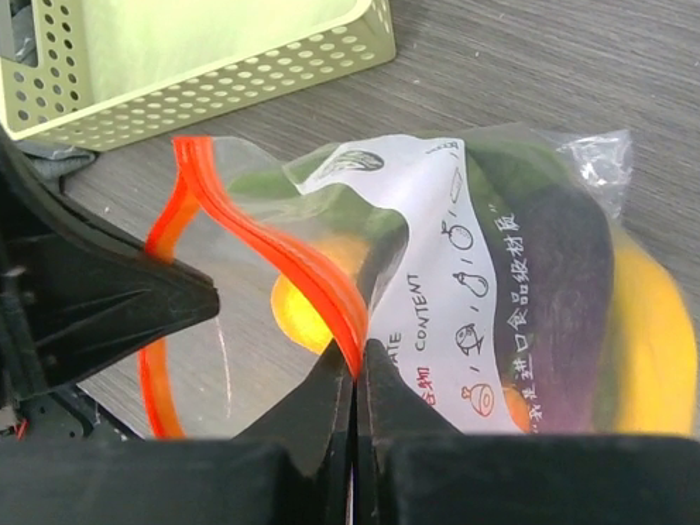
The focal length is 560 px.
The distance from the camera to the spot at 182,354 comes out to 441 mm.
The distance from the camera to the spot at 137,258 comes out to 217 mm.
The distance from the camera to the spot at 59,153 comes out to 462 mm.
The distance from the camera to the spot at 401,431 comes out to 83 mm.
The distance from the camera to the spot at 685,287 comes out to 309 mm.
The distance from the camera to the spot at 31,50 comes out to 461 mm.
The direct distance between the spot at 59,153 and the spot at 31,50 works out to 86 mm.
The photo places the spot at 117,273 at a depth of 211 mm.
